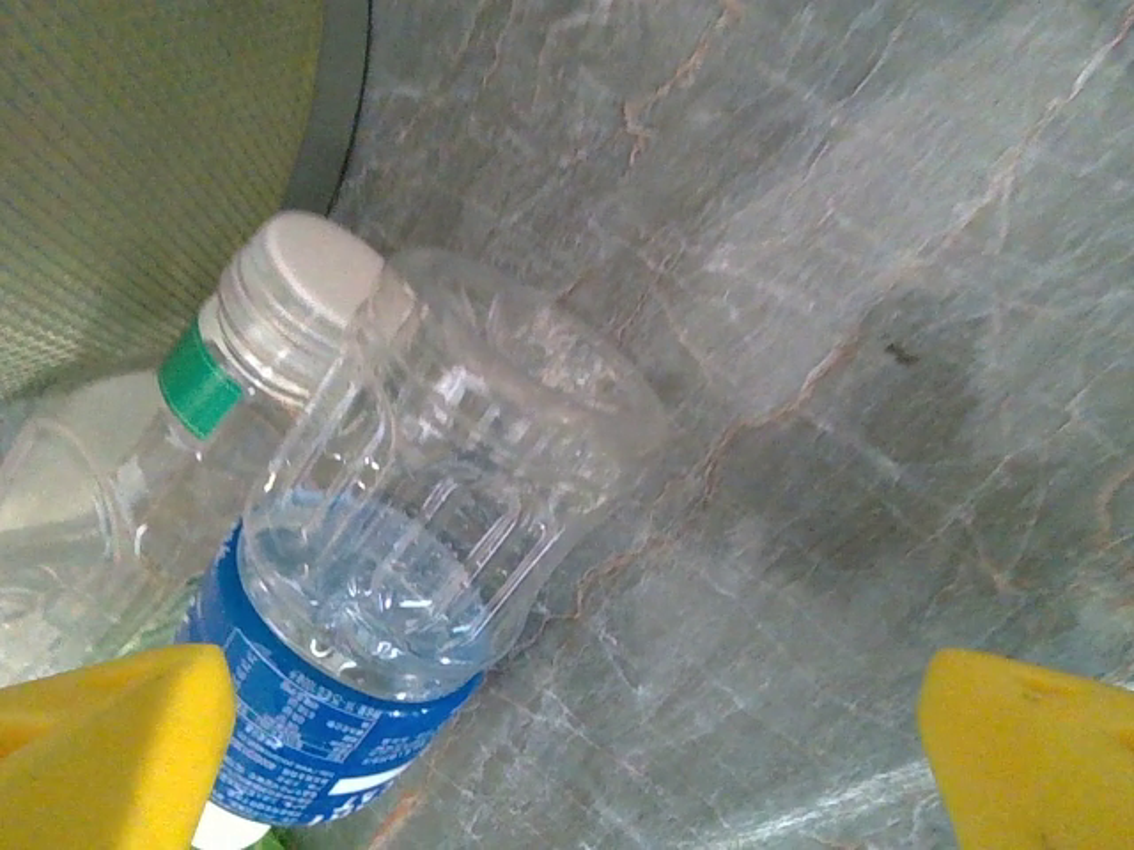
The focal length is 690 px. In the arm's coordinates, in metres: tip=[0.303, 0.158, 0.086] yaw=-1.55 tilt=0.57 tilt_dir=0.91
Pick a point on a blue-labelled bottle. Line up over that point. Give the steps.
Blue-labelled bottle: at (470, 434)
Where the gripper would land: (716, 543)
Offset right in the picture ~ -0.026 m
Offset up in the picture ~ 0.031 m
Picture right, in the arm's axes = (cos(yaw), sin(yaw)) = (cos(-1.55), sin(-1.55)) = (0.021, -1.000)
Picture up, in the arm's axes = (-sin(yaw), cos(yaw)) = (1.000, 0.021)
Move = offset right * picture right + offset up * picture up = -0.026 * (0.021, -1.000) + 0.031 * (1.000, 0.021) = (0.030, 0.027) m
New position = tip + move = (0.303, 0.158) + (0.030, 0.027) = (0.333, 0.185) m
Length of the move = sqrt(0.030**2 + 0.027**2) = 0.040 m
Lined up to begin with (within 0.02 m)? 0.040 >= 0.02, so no
